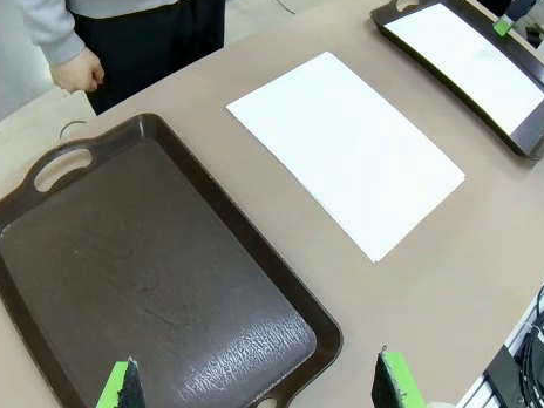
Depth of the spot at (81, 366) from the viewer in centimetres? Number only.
40.3
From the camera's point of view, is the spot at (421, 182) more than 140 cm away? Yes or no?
No.
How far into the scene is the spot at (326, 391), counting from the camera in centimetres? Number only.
43.0
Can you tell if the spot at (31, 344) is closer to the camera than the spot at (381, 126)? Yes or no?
Yes.
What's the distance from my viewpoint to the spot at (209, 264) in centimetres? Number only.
47.6
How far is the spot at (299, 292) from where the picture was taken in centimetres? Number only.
45.7
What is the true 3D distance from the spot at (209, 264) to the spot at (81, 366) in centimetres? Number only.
18.6
